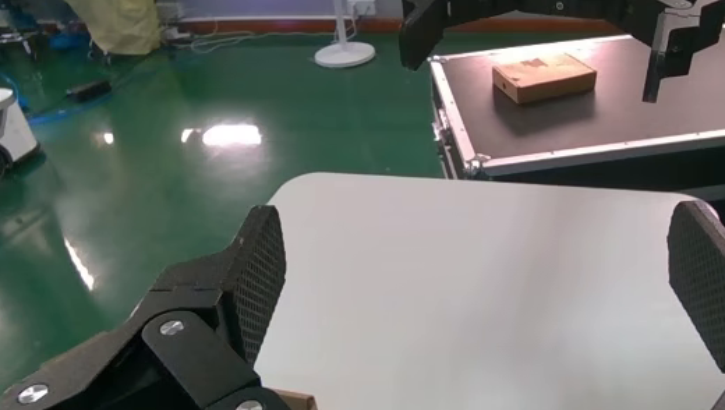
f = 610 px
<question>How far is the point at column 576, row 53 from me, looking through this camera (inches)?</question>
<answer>Around 70.4 inches.</answer>
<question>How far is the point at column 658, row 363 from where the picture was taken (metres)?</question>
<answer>0.560 metres from the camera.</answer>
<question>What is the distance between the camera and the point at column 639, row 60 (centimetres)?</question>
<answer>It's about 170.0 centimetres away.</answer>
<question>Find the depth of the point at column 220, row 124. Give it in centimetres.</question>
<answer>Estimated at 274.5 centimetres.</answer>
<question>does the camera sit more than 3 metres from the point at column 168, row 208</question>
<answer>No.</answer>
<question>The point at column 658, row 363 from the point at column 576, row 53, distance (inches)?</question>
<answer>That's roughly 56.1 inches.</answer>
